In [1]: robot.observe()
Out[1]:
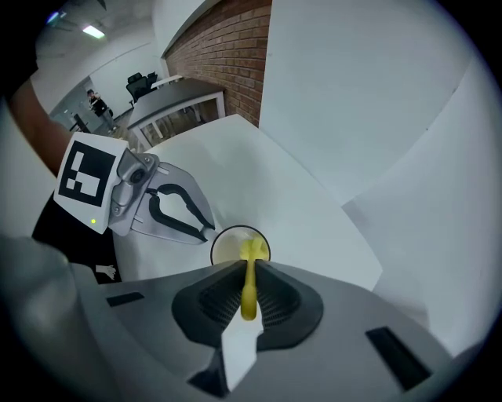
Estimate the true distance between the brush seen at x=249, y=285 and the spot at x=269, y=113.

45.1 centimetres.

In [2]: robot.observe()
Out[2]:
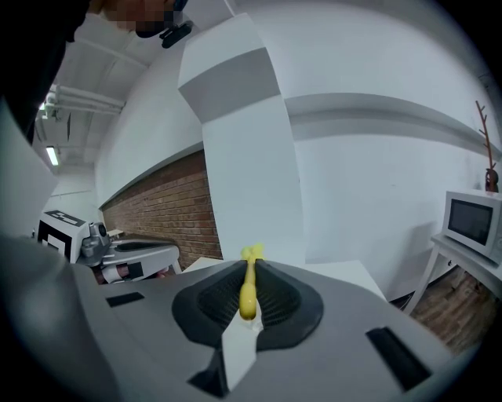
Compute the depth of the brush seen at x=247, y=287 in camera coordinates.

9.4 centimetres.

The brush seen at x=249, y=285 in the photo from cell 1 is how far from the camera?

9.6 centimetres.

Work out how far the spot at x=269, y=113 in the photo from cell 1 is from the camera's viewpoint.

34.4 centimetres.

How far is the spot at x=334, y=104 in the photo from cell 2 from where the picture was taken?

41.7 centimetres.

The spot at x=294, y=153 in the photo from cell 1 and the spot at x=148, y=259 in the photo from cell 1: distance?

49.4 centimetres.

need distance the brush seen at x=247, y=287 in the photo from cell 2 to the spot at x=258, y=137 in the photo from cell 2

48.1 centimetres.

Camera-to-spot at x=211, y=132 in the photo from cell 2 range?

50.9 centimetres.

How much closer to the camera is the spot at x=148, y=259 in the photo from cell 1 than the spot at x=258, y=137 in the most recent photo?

23.0 centimetres.

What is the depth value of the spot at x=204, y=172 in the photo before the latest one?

32.1 centimetres.

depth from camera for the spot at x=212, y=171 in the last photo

53.7 centimetres.

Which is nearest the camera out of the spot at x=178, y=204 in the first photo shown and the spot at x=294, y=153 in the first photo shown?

The spot at x=178, y=204 in the first photo shown.

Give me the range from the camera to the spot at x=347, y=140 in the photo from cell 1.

19.4 centimetres.

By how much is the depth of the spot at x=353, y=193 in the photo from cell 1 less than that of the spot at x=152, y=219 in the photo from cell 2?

84.9 centimetres.

